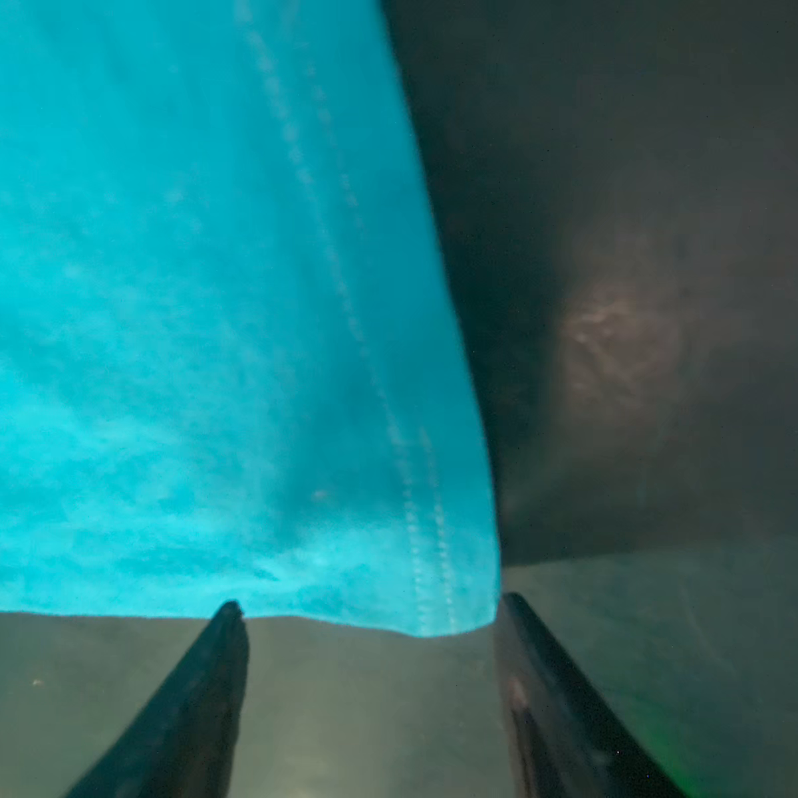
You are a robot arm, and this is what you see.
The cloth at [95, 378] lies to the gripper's left.
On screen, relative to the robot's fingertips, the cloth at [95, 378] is higher.
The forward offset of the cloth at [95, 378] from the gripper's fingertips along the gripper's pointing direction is 2 centimeters.
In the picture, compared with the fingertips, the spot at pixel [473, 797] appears lower.
